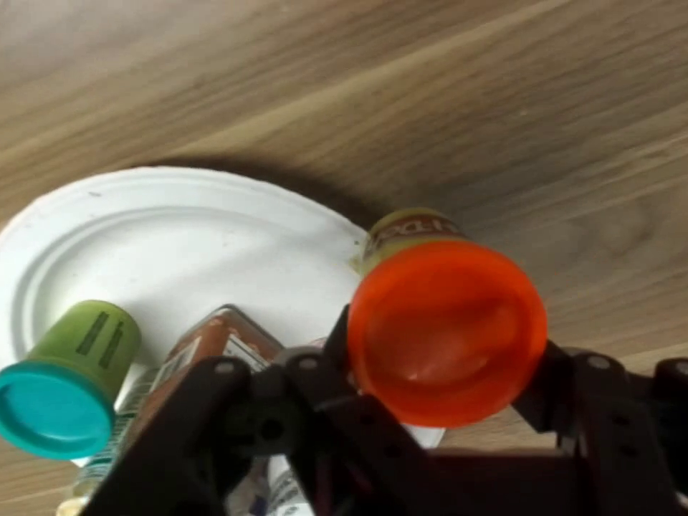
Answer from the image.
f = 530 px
Guess how far the orange-red lid at 448,329 is from the lens. Use cm. Answer in a sentence. -> The distance from the camera to the orange-red lid at 448,329 comes out to 14.4 cm.
Tell me: the spot at pixel 446,409 or the spot at pixel 247,398, which is nearer the camera? Answer in a sentence. -> Of the spot at pixel 446,409 and the spot at pixel 247,398, nearest the camera position is the spot at pixel 247,398.
Say the depth of the spot at pixel 221,250. Use cm. Answer in a sentence. -> The spot at pixel 221,250 lies at roughly 22.4 cm from the camera.
Depth reading at the spot at pixel 380,275 (cm)? Answer in a sentence. -> In this image, the depth of the spot at pixel 380,275 is roughly 13.7 cm.
For the spot at pixel 120,124 and the spot at pixel 379,251, how much farther from the camera is the first (cm)? Answer in a sentence. -> Depth-wise, the spot at pixel 120,124 exceeds the spot at pixel 379,251 by 4.2 cm.
Compute the depth of the spot at pixel 550,49 in camera coordinates. Use cm. Answer in a sentence. -> Looking through the camera, the spot at pixel 550,49 is about 17.6 cm away.
In the actual world, the spot at pixel 247,398 is how far from the orange-red lid at 448,329 (cm)? Answer in a sentence. -> The vector from the spot at pixel 247,398 to the orange-red lid at 448,329 has a length of 5.8 cm.
So how far is the spot at pixel 120,124 from the spot at pixel 550,49 (cm)? Answer in a sentence. -> The distance separating the spot at pixel 120,124 and the spot at pixel 550,49 is roughly 15.7 cm.
